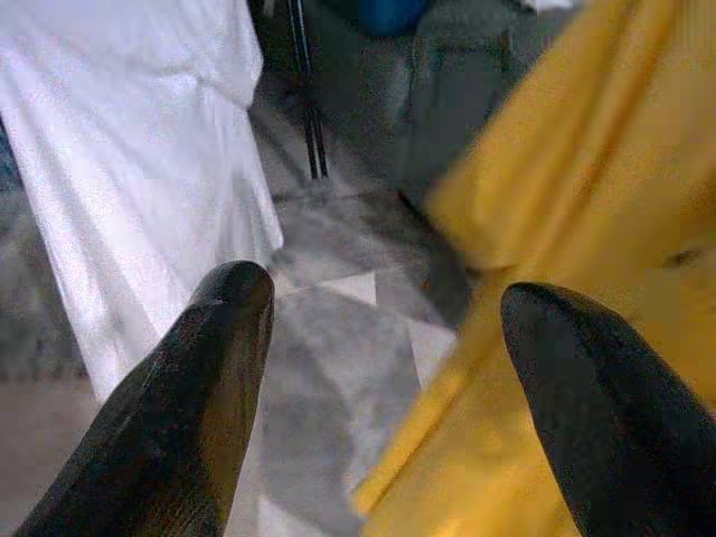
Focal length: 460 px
So is the spot at (130, 301) further from the camera than 110 cm, would you say?
No

So is the spot at (271, 467) further from the camera than 200 cm, would you say?
No

So is the spot at (198, 354) further from the camera than 10 cm, would you say?
No

So is the spot at (357, 407) further from the camera than 210 cm, would you say?
No

So is the spot at (218, 135) further from the camera than 100 cm, would you say?
No

